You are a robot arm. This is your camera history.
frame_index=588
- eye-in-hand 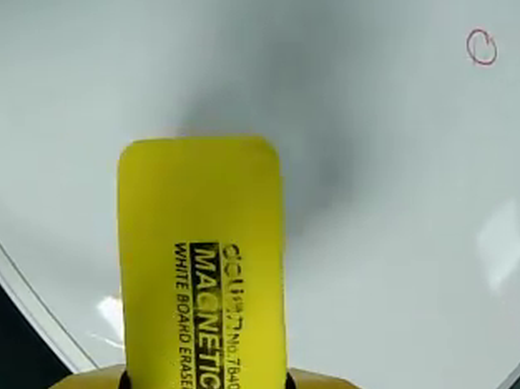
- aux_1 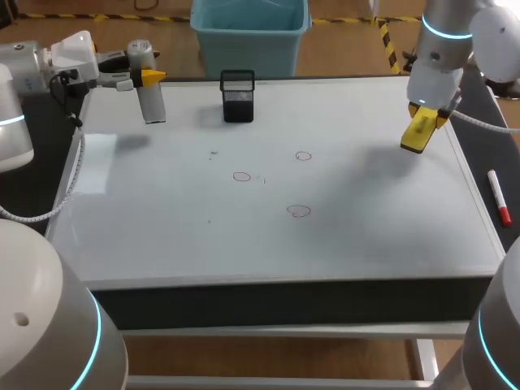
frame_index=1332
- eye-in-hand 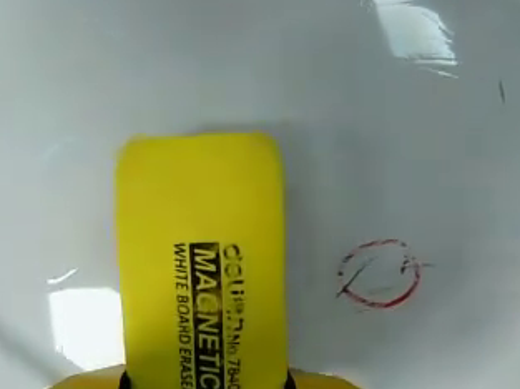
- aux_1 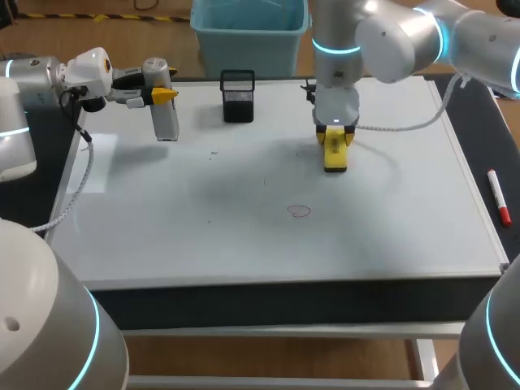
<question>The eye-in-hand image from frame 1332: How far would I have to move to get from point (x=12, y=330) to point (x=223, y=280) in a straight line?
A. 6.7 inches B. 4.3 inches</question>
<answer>B</answer>
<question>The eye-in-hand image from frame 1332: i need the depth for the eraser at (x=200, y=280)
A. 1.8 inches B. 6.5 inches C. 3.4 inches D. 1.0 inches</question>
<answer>C</answer>
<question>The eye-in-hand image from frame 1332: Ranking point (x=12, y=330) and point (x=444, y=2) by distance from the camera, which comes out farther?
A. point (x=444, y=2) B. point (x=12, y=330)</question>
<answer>A</answer>
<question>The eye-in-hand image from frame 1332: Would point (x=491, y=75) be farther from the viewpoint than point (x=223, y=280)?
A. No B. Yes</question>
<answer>B</answer>
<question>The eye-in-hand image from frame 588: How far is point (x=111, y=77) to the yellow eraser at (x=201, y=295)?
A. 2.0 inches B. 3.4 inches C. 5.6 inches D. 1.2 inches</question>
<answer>C</answer>
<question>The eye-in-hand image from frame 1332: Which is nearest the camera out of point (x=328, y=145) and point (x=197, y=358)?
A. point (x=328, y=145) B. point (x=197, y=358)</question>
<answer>B</answer>
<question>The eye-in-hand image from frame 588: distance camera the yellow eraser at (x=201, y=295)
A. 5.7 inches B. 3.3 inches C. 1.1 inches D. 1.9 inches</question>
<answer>B</answer>
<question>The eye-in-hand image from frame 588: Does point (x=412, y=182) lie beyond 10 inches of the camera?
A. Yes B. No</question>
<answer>B</answer>
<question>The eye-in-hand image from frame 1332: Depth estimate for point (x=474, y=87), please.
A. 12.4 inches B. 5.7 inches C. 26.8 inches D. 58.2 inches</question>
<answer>B</answer>
